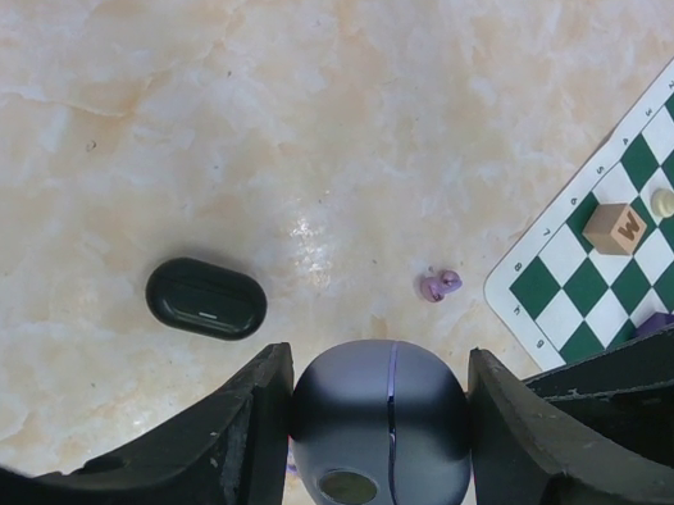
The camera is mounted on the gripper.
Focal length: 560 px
How long is the black oval case at pixel <208, 300>, as best you can tell?
[A] 3.2 cm [B] 6.6 cm
Answer: B
Give your best guess for how wide the wooden block at pixel <615, 226> is.
[A] 15.1 cm [B] 4.0 cm [C] 7.8 cm
Answer: B
Estimate the distance from the camera to the wooden block at pixel <615, 226>.
[A] 42.1 cm [B] 67.5 cm
Answer: A
Find the real distance, not the image one, between the black oval case at pixel <208, 300> and the wooden block at pixel <615, 226>.
[A] 20.8 cm [B] 44.1 cm [C] 30.3 cm
Answer: C
